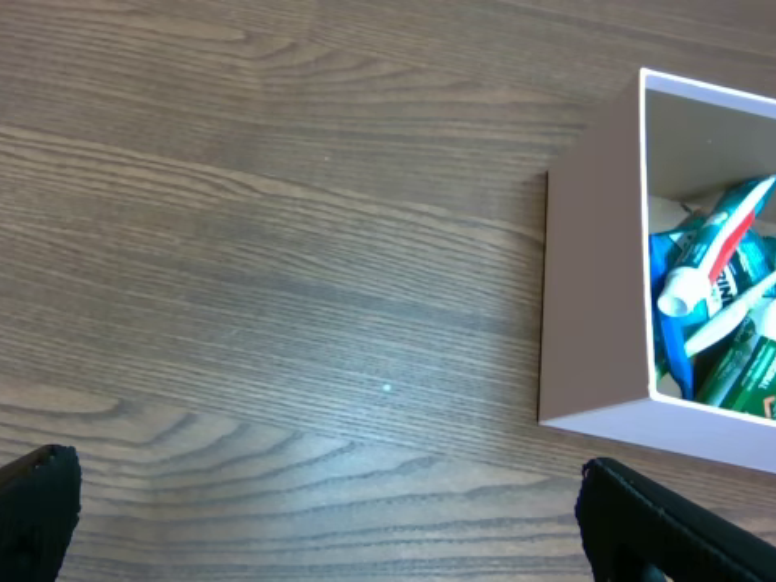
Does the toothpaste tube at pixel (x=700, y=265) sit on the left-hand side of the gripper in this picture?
No

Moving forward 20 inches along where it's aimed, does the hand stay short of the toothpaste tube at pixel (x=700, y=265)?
No

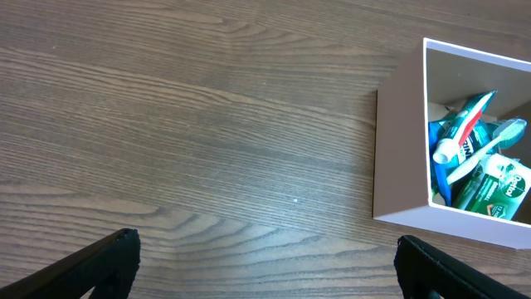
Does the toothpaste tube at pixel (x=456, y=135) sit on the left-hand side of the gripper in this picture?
No

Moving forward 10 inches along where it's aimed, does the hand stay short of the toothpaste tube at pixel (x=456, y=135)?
No

